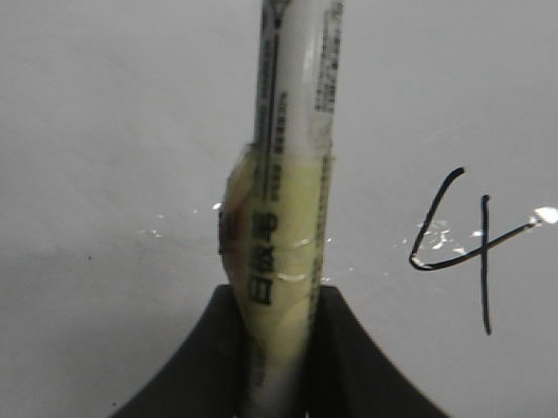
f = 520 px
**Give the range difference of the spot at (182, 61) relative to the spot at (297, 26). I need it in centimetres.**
12.2

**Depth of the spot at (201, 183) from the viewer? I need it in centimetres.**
20.3

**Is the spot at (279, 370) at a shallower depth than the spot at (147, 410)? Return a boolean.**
False

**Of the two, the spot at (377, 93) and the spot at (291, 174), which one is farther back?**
spot at (377, 93)

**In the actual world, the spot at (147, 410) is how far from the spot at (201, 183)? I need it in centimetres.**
13.8

